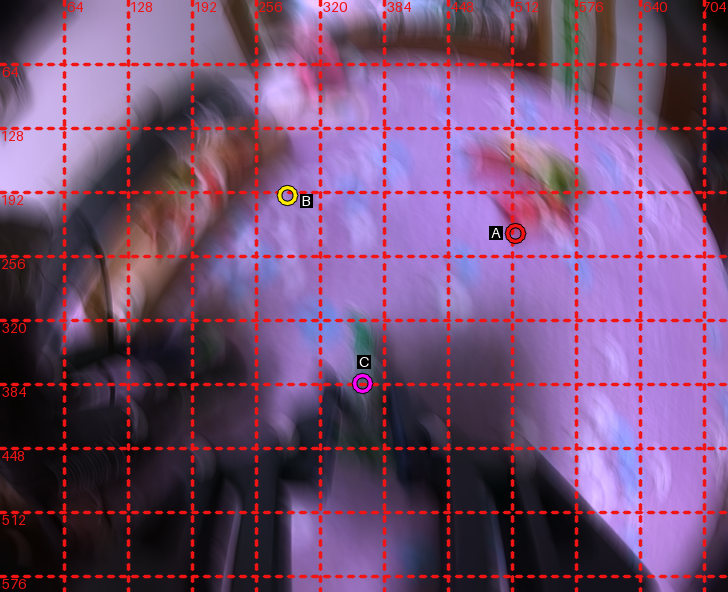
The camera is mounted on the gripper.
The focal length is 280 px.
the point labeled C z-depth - 11.4 cm.
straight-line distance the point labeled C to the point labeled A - 16.2 cm.
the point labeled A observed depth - 18.5 cm.
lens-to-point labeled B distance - 25.7 cm.
